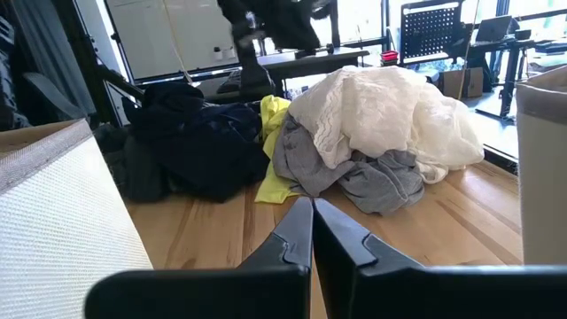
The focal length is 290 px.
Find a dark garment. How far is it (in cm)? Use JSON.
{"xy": [198, 134], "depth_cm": 49.8}
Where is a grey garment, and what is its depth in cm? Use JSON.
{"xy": [381, 182], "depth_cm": 41.4}
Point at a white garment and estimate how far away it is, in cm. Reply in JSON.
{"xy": [373, 111], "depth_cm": 41.5}
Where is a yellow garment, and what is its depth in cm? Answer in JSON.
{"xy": [275, 191], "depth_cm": 47.3}
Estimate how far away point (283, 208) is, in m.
0.43
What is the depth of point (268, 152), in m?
0.55
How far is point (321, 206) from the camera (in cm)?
9.4
